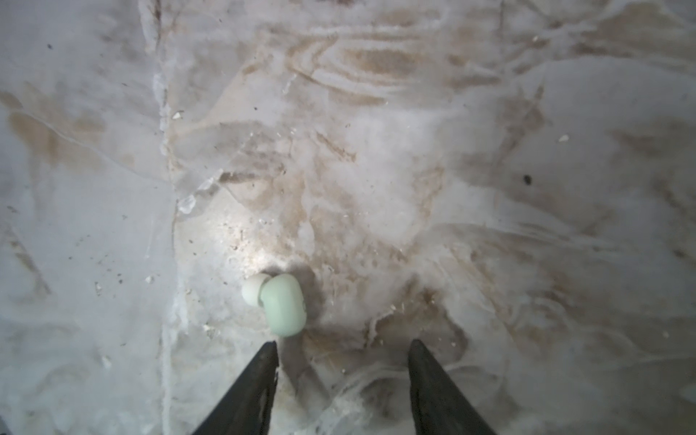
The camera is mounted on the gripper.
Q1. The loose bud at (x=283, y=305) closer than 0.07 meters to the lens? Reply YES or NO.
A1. NO

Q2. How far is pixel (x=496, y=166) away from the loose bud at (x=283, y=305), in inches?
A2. ~4 inches

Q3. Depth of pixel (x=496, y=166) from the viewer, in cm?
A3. About 9 centimeters.

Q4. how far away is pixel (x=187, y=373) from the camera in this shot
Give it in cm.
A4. Approximately 11 centimeters.

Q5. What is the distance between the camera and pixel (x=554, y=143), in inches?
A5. About 4 inches.

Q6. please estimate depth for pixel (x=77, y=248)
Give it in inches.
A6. I'd say 4 inches.

